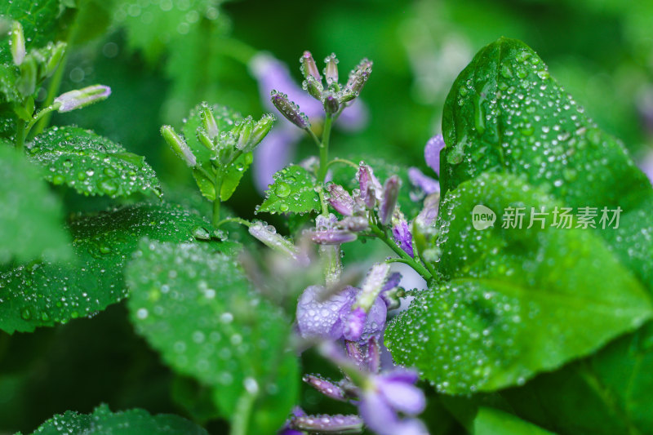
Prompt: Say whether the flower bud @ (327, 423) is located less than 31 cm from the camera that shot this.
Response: Yes.

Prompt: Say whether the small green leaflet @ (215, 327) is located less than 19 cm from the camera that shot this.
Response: Yes.

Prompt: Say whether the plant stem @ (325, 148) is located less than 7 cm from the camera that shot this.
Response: No.

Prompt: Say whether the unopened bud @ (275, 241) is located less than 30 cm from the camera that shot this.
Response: Yes.

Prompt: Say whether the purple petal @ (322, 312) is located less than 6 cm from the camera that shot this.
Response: No.

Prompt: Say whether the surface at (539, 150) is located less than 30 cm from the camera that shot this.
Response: Yes.

